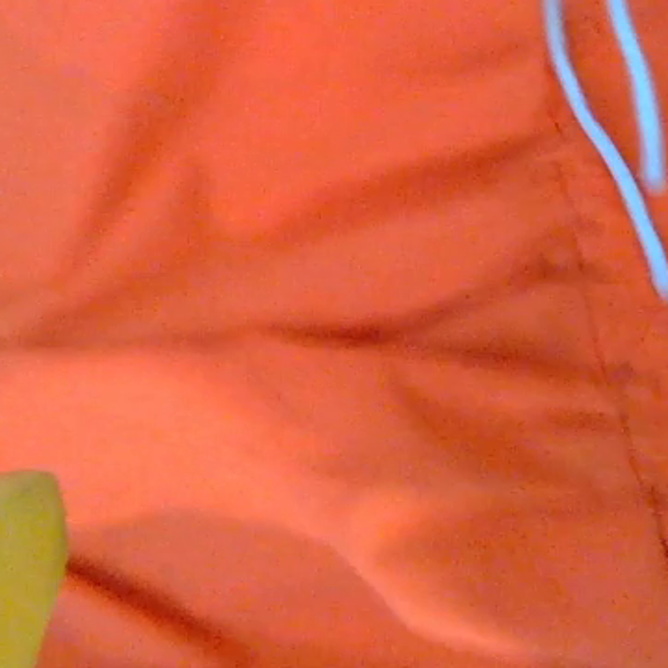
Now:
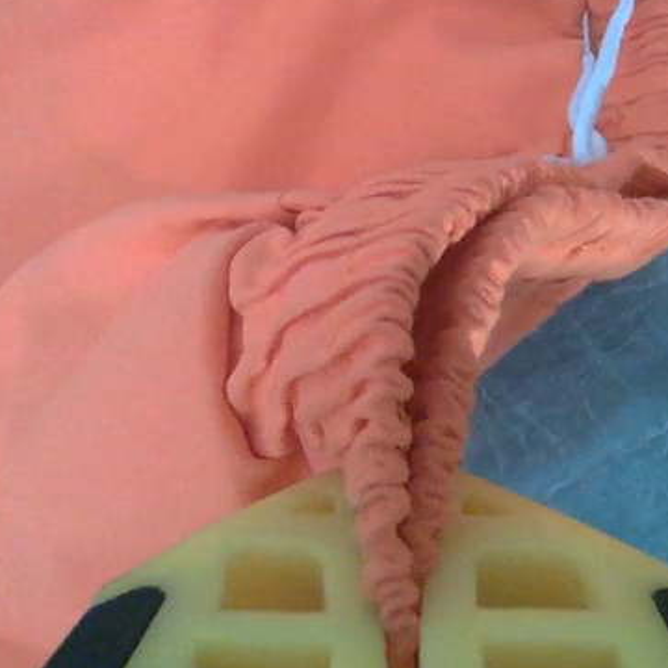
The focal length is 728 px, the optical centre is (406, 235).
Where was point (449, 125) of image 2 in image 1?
[524, 40]
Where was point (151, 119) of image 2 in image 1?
out of view
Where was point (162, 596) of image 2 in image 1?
on the gripper
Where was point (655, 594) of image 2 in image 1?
on the gripper
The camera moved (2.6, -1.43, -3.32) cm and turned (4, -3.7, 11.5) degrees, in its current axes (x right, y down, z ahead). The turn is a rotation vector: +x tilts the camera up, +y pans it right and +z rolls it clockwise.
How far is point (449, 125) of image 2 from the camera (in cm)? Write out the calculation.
Match in image 1: (524, 40)
Lens distortion: small
Corrected for the turn = (524, 40) rotated by (-4, 3.7, -11.5) degrees = (534, 67)
Parallax in x = 534 - 449 = 85 px
Pixels from centre = 534 - 406 = 128 px
Depth = (focal length × move right - pixels from centre × move ahead) / parallax = (728 × 2.6 - 128 × (-3.32)) / 85 = (1892.8 - (-424.96)) / 85 = 2317.76 / 85 = 27.3 cm
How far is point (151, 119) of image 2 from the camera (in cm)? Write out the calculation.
Match in image 1: out of view, so can't triangulate
Depth by eye ≈ 33.0 cm
